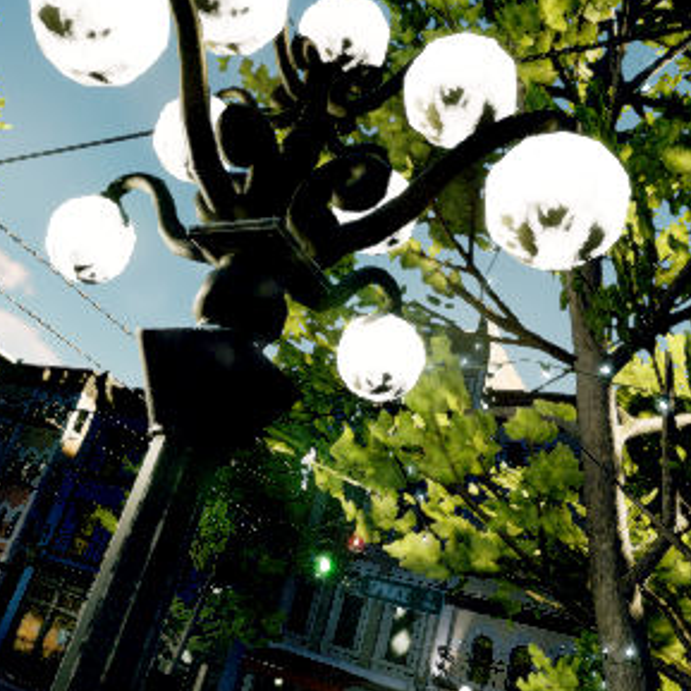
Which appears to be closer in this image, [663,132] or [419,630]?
[663,132]

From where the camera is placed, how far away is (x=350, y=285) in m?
2.03

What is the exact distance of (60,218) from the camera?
1970 mm

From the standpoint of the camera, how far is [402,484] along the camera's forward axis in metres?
4.22

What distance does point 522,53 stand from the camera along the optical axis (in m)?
4.08

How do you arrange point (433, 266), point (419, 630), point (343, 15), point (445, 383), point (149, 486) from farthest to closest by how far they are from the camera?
point (419, 630)
point (433, 266)
point (445, 383)
point (343, 15)
point (149, 486)

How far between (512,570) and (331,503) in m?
21.6

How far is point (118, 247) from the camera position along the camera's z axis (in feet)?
6.59

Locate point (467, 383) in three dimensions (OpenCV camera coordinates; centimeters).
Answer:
(359, 104, 2499)

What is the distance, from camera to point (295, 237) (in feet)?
5.33

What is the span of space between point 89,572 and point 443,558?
2567cm

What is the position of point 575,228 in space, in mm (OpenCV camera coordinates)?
(374, -206, 1348)

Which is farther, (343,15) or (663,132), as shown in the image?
(663,132)

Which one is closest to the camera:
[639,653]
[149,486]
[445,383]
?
[149,486]

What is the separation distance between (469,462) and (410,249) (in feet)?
4.55

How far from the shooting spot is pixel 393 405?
5.46m

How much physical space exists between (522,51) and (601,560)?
2.61 meters

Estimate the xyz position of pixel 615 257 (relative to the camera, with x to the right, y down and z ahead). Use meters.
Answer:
(1.09, -0.39, 3.37)

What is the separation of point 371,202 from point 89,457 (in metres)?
30.8

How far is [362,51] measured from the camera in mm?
1934

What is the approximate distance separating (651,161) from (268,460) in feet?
57.2

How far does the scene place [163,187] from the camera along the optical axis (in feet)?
6.61

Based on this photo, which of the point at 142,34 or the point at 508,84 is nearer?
the point at 142,34
